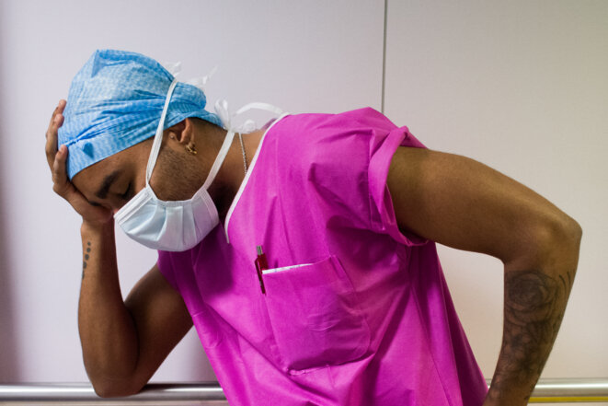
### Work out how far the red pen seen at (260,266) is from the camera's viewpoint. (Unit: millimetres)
987 mm

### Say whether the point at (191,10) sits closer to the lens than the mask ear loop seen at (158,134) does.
No

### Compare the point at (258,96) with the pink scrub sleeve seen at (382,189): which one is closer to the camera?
The pink scrub sleeve seen at (382,189)

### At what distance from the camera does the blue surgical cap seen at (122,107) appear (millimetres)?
954 mm

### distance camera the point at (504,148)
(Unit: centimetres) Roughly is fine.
128 cm

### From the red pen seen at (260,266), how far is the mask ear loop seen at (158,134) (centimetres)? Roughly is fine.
22 cm

